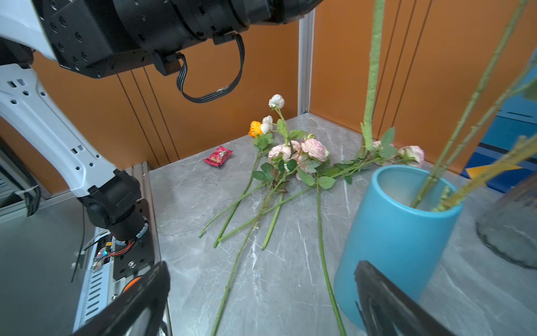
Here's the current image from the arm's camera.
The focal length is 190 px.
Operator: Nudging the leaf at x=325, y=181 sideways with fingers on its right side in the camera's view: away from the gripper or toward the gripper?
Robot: toward the gripper
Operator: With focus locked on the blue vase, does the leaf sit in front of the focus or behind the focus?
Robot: behind the focus
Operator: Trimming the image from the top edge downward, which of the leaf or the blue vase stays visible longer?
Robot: the blue vase
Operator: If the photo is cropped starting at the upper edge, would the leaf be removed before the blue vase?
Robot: yes
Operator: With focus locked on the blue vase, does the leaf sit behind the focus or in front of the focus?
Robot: behind the focus
